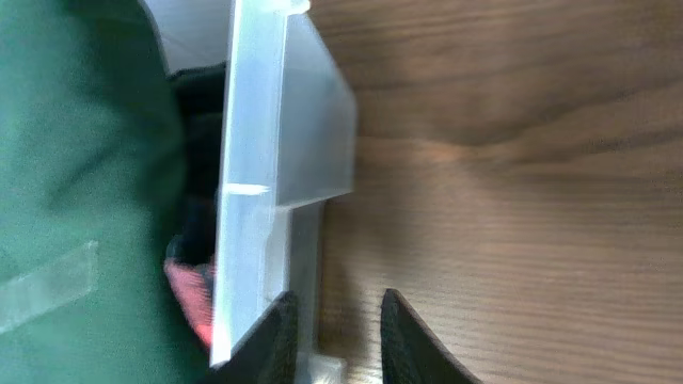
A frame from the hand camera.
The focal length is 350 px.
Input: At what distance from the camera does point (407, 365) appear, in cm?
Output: about 6.4 cm
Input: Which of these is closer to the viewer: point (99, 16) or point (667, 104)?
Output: point (99, 16)
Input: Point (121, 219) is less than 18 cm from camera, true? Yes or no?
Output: yes
